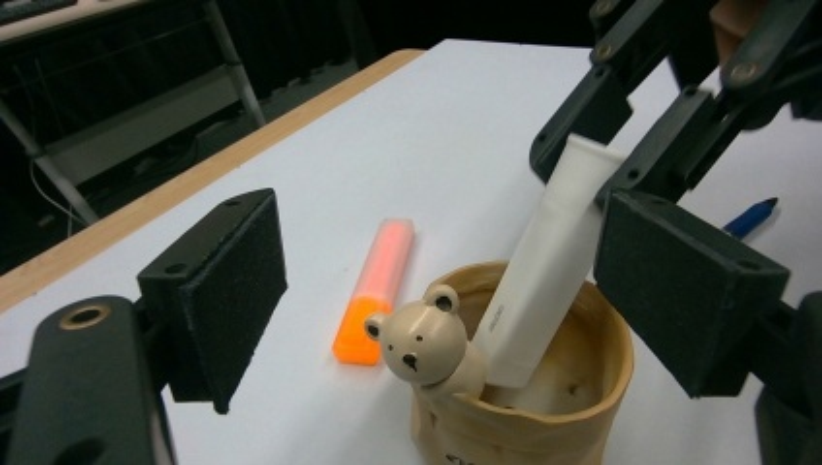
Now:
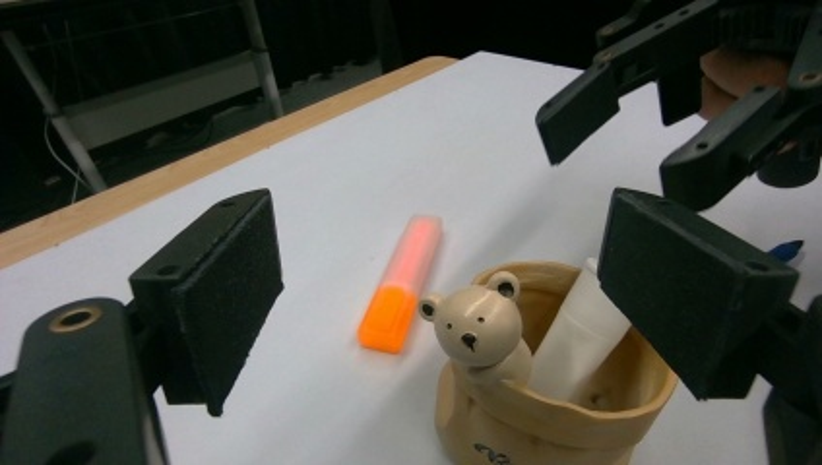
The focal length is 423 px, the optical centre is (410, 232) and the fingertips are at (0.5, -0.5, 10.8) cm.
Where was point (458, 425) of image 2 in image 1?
[428, 437]
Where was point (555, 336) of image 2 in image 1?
[507, 341]
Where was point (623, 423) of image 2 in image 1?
[579, 424]
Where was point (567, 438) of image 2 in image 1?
[526, 445]
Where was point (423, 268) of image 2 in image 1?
[396, 274]
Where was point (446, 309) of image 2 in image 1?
[388, 329]
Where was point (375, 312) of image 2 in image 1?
[348, 326]
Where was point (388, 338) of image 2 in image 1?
[363, 351]
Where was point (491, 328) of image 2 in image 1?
[430, 346]
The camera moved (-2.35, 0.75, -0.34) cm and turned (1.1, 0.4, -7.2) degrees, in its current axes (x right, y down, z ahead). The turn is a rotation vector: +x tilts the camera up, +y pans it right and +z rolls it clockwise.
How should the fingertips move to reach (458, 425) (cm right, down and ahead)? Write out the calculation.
Same point in image 1: (428, 437)
Lens distortion: small
Corrected for the turn = (428, 437) rotated by (-1.1, -0.4, 7.2) degrees = (399, 448)
Disparity in x = 399 − 458 = -59 px
Pixels from centre = 399 − 410 = -11 px
Depth = (focal length × move right − pixels from centre × move ahead) ÷ disparity = (423 × (-2.35) − (-11) × (-0.34)) ÷ (-59) = (-994.05 − 3.74) ÷ (-59) = -997.79 ÷ (-59) = 16.9 cm
Right of the camera = (x − centre x) × depth ÷ focal length = (458 − 410) × 16.9 ÷ 423 = 1.9 cm
Down from the camera = (y − centre y) × depth ÷ focal length = (425 − 232) × 16.9 ÷ 423 = 7.7 cm
From the fingertips = (right, down, depth) − fingertips = (1.9, 7.7, 16.9) − (0.5, -0.5, 10.8) = (1.4, 8.2, 6.1) cm
Is that point where the fingertips would close? no
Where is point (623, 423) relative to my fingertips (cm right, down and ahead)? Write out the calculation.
Same point in image 1: (579, 424)
Lens distortion: small
Corrected for the turn = (579, 424) rotated by (-1.1, -0.4, 7.2) degrees = (551, 453)
Disparity in x = 551 − 623 = -72 px
Pixels from centre = 551 − 410 = 141 px
Depth = (focal length × move right − pixels from centre × move ahead) ÷ disparity = (423 × (-2.35) − 141 × (-0.34)) ÷ (-72) = (-994.05 − (-47.94)) ÷ (-72) = -946.11 ÷ (-72) = 13.1 cm
Right of the camera = (x − centre x) × depth ÷ focal length = (623 − 410) × 13.1 ÷ 423 = 6.6 cm
Down from the camera = (y − centre y) × depth ÷ focal length = (423 − 232) × 13.1 ÷ 423 = 5.9 cm
From the fingertips = (right, down, depth) − fingertips = (6.6, 5.9, 13.1) − (0.5, -0.5, 10.8) = (6.1, 6.4, 2.3) cm
Is that point where the fingertips would close? no
